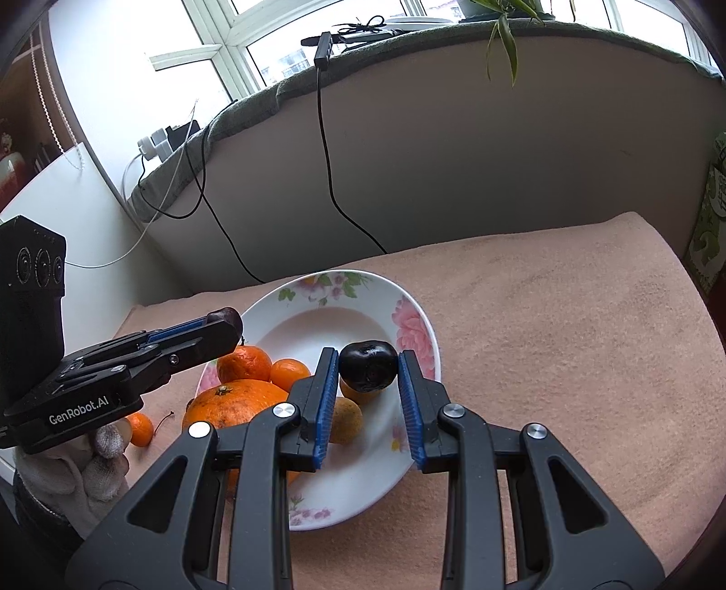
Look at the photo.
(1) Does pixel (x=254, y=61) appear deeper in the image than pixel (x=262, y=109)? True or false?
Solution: true
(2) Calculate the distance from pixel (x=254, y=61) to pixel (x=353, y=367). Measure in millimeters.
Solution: 1274
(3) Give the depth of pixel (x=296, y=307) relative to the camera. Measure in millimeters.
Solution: 216
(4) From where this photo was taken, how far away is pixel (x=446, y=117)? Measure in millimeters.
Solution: 272
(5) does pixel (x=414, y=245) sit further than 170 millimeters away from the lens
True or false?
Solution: true
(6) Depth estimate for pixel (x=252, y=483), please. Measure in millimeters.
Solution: 49
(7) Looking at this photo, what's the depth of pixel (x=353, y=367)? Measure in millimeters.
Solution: 116
